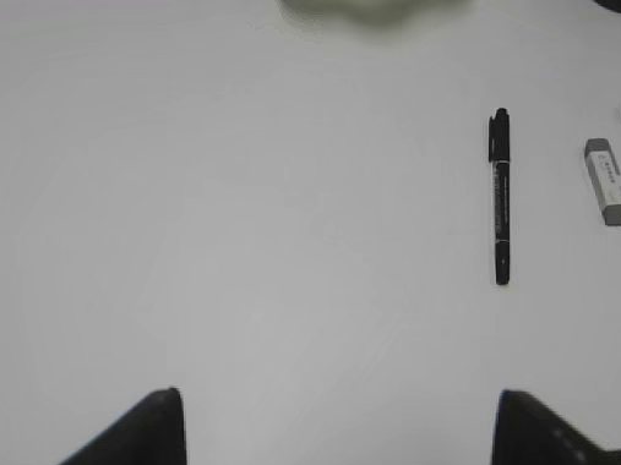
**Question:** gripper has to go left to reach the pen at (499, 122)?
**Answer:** no

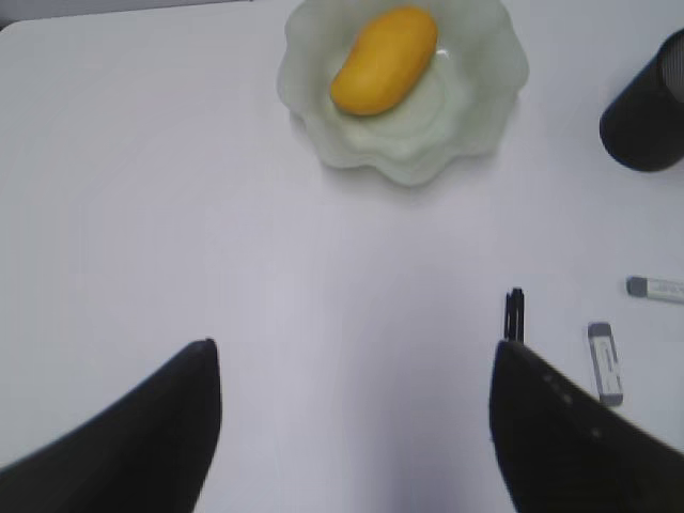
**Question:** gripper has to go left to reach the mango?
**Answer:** no

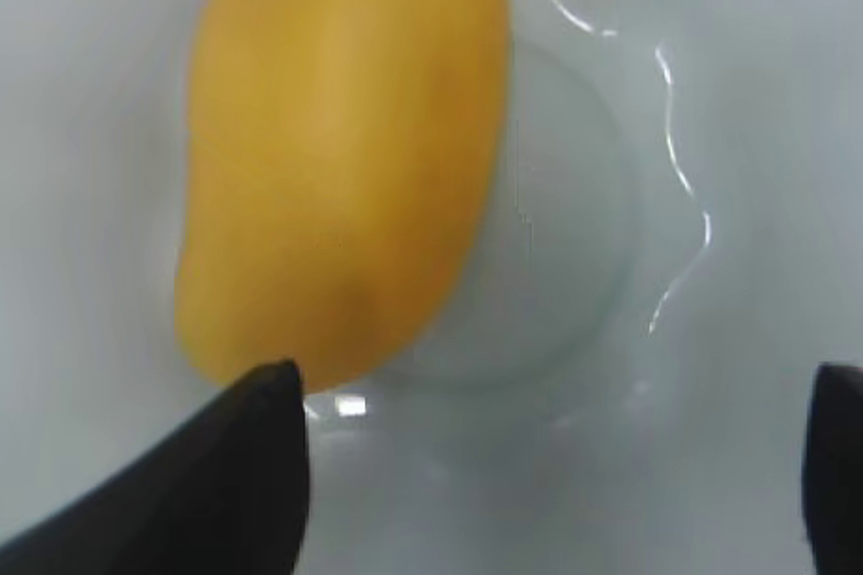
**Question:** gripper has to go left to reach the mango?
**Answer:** yes

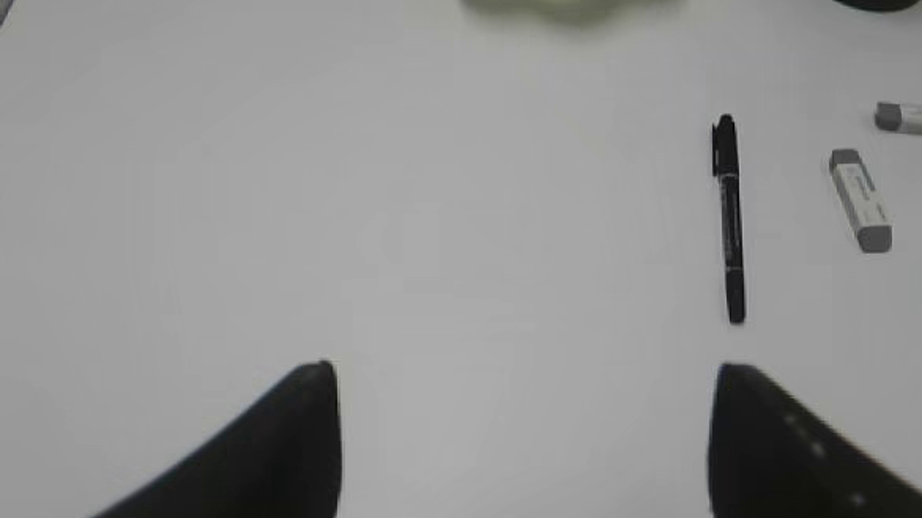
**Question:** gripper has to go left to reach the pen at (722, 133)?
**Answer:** no

